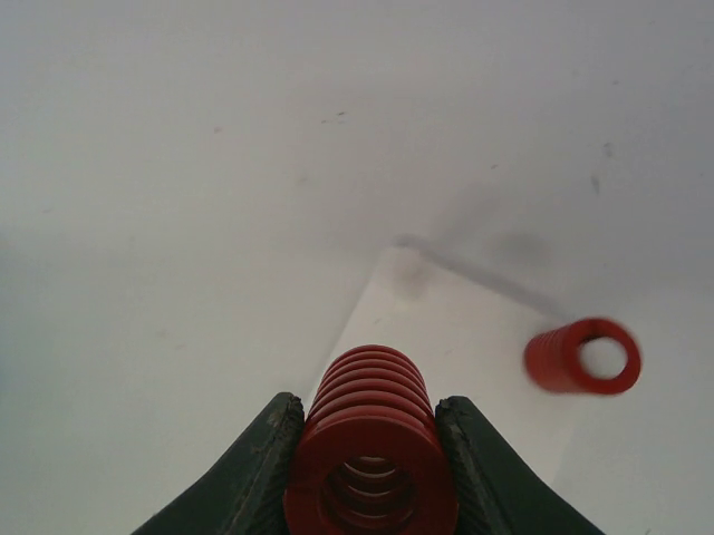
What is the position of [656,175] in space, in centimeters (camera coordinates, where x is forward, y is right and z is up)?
(25.0, 17.2, 5.4)

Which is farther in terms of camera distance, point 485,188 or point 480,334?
point 485,188

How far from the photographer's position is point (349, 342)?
0.238 m

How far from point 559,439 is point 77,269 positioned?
0.289m

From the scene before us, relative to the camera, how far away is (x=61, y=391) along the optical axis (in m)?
0.245

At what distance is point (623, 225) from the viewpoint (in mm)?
244

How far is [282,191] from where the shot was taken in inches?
10.47

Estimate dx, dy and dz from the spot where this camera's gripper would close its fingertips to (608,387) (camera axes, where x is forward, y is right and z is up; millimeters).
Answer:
(71, 96, -13)

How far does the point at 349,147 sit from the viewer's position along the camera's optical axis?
27.0 cm

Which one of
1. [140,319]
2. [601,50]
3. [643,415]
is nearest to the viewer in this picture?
[643,415]

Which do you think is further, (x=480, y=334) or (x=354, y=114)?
(x=354, y=114)

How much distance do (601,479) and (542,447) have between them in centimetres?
3.2

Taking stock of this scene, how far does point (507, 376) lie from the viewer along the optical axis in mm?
224

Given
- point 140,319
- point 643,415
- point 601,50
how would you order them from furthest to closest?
point 601,50 → point 140,319 → point 643,415

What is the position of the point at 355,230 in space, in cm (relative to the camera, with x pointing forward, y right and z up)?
(25.6, -0.2, 2.3)

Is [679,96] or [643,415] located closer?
[643,415]

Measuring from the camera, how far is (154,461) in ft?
0.759

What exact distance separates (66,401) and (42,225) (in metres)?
0.112

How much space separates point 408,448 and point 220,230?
22.3cm

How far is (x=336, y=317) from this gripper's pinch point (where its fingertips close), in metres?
0.148

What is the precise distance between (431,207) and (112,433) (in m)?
0.218

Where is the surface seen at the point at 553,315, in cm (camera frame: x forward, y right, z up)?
(23.4, 10.5, -2.5)

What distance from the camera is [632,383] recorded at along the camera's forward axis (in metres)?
0.166

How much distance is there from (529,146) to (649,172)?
0.228 feet

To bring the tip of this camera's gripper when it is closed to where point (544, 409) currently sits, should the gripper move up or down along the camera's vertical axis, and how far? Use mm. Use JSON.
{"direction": "down", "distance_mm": 38}

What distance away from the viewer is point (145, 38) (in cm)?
30.5

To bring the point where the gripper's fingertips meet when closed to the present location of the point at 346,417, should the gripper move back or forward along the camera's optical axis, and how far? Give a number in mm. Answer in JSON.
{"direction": "back", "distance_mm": 20}
